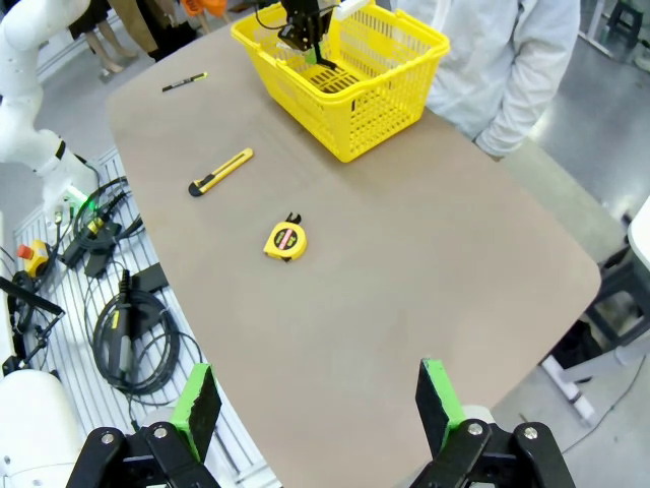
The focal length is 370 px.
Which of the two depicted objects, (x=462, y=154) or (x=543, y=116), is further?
(x=543, y=116)

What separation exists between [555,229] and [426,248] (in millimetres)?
213

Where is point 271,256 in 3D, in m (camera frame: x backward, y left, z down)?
(-0.618, 0.074, 0.002)

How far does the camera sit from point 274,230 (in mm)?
622

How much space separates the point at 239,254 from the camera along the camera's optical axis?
65.6 cm

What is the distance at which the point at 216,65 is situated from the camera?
37.66 inches

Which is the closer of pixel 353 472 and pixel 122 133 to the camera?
pixel 353 472

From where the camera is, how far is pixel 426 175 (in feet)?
1.974

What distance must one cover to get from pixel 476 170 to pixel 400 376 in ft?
1.176

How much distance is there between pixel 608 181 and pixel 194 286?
6.153 ft

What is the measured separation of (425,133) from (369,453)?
54.2 cm

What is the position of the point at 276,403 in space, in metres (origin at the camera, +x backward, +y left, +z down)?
(-0.523, 0.059, 0.221)

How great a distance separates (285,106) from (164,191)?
1.099ft

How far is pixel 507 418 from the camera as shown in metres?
1.162

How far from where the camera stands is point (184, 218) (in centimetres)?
73.5

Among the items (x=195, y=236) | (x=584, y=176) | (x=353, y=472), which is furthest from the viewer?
(x=584, y=176)

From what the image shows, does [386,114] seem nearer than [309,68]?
Yes

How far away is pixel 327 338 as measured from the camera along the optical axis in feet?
1.782

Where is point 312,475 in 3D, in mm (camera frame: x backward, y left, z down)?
(-462, 5, 311)

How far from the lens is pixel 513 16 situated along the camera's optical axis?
48.5 cm

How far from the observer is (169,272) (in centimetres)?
69.0

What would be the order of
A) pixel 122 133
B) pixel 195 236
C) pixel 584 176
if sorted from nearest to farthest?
pixel 195 236
pixel 122 133
pixel 584 176

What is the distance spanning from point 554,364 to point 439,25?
1.226 metres
